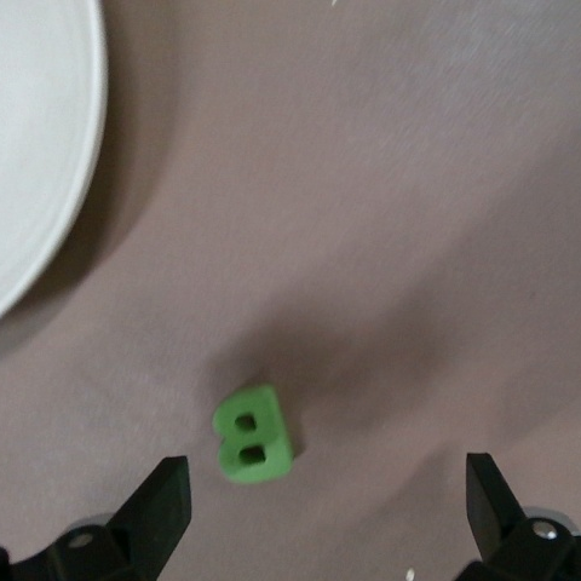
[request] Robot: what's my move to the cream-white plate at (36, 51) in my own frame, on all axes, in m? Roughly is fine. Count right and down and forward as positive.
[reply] (-0.09, -0.14, 0.00)
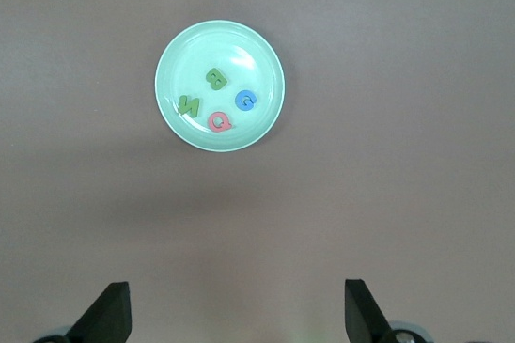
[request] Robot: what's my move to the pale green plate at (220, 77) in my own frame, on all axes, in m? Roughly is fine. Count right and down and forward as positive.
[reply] (-0.05, -0.13, 0.42)
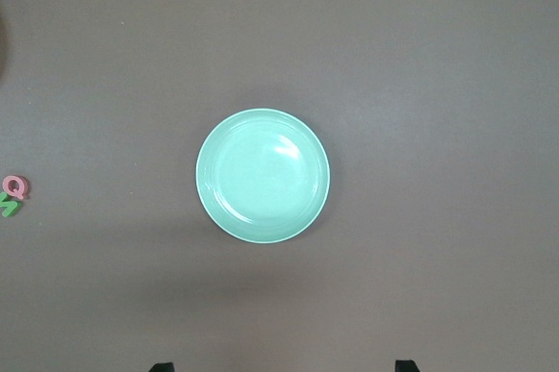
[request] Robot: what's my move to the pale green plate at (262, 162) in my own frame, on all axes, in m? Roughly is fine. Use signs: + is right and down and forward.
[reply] (-0.06, -0.12, 0.42)
